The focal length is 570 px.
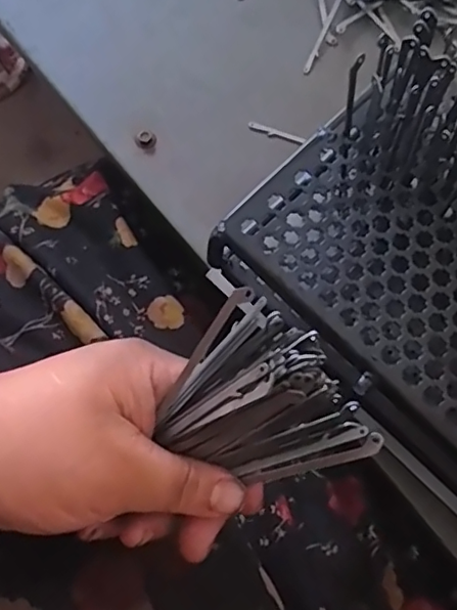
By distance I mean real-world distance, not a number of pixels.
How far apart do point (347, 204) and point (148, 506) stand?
15.6cm

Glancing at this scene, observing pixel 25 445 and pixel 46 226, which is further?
pixel 46 226

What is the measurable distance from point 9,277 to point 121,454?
222mm

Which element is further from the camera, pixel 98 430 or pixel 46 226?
pixel 46 226

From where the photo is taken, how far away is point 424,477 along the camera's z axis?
294 millimetres

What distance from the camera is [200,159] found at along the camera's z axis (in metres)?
0.375

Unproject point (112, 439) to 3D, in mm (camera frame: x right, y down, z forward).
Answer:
(-41, 47, 201)

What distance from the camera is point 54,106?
978 millimetres

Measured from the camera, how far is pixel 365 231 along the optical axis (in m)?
0.257

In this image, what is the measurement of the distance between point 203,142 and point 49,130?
2.267 feet

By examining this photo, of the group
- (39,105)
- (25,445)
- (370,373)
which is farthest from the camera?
(39,105)

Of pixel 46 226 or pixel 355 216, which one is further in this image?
pixel 46 226

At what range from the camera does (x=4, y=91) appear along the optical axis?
3.139 ft

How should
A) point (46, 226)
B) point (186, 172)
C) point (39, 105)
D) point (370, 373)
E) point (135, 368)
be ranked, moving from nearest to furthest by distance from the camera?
point (135, 368) < point (370, 373) < point (186, 172) < point (46, 226) < point (39, 105)

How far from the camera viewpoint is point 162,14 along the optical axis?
40.7 cm

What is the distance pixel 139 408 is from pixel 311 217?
0.116 m

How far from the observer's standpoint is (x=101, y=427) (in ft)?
0.658

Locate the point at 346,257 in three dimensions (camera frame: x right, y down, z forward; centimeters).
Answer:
(5.2, -2.1, 25.3)

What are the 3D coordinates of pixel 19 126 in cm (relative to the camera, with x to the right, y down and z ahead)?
(-35.8, -30.7, 97.4)

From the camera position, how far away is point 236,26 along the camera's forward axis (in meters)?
0.406

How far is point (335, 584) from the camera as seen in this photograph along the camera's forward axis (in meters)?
0.302

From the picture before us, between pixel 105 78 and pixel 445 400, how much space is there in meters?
0.300

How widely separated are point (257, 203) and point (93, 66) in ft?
0.673
